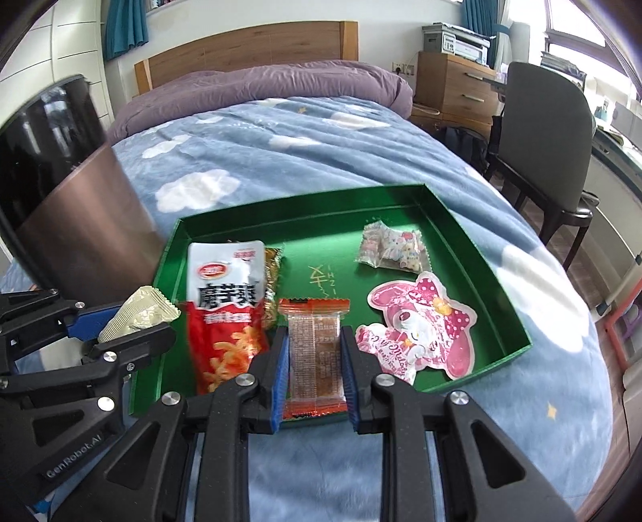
the spot at (396, 292) z-depth ... 0.197 m
shallower of the spot at (507, 317) and the spot at (317, 146) ... the spot at (507, 317)
measured depth of the spot at (402, 209) ... 0.282 m
the spot at (189, 385) range from camera ... 0.158 m
the spot at (220, 159) depth estimate ... 0.414 m
